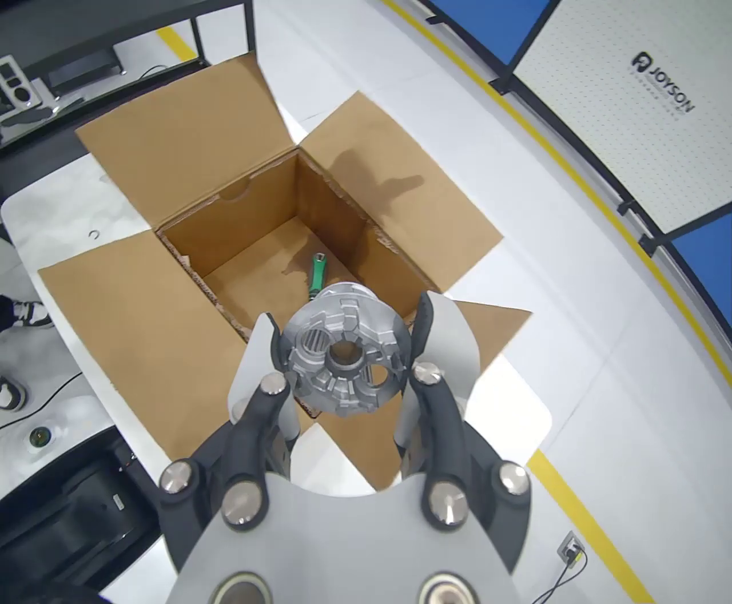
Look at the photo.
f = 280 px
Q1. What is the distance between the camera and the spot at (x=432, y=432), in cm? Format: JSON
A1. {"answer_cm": 7.1}

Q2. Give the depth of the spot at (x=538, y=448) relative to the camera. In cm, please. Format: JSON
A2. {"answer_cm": 118.3}

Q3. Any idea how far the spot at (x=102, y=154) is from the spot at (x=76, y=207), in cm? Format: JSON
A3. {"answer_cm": 30.6}

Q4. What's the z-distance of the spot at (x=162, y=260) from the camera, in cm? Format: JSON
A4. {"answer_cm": 30.8}

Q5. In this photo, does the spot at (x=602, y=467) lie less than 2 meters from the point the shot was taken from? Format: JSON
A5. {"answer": true}

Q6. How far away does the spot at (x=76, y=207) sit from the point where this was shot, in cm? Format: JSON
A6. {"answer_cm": 47.0}

